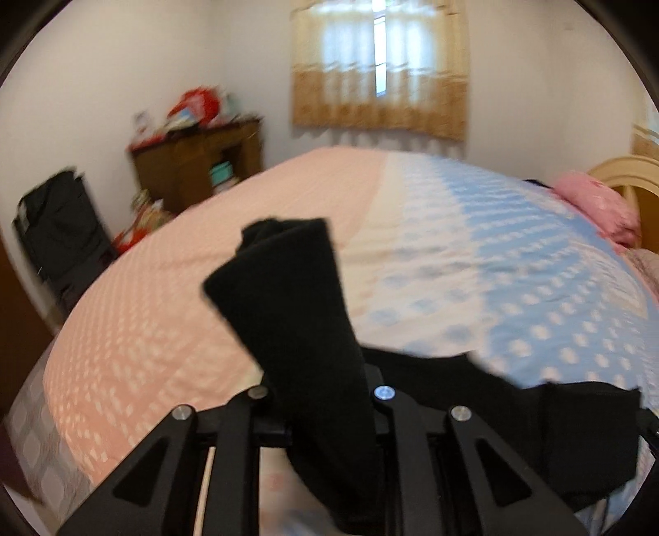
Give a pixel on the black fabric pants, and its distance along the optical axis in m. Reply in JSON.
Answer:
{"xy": [288, 297], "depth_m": 0.075}

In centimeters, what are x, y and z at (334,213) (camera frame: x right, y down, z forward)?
(2.4, -13.1, 46.7)

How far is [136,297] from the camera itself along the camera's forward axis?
0.267m

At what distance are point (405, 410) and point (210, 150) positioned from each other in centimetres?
195.9

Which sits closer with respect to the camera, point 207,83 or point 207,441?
point 207,441

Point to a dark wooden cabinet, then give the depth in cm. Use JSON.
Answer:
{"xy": [194, 173], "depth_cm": 145.2}

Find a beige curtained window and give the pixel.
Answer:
(378, 70)

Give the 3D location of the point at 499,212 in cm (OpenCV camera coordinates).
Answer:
(47.5, -18.7, 53.3)

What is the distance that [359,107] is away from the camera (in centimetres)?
168.6

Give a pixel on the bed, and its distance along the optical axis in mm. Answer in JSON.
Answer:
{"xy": [173, 288], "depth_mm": 280}

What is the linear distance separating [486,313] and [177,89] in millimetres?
2514

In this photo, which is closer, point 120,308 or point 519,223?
point 120,308

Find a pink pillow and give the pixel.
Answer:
(592, 205)

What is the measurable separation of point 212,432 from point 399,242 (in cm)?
37.2

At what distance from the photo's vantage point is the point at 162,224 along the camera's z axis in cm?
142.3

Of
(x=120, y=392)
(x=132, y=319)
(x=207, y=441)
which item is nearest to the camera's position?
(x=207, y=441)

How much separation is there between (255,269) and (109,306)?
32.4cm

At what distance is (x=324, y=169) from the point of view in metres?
0.768

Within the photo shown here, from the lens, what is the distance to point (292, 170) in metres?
0.755

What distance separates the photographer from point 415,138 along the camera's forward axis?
69.20 inches

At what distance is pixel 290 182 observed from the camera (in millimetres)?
640

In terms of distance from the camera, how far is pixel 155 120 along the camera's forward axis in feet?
4.518
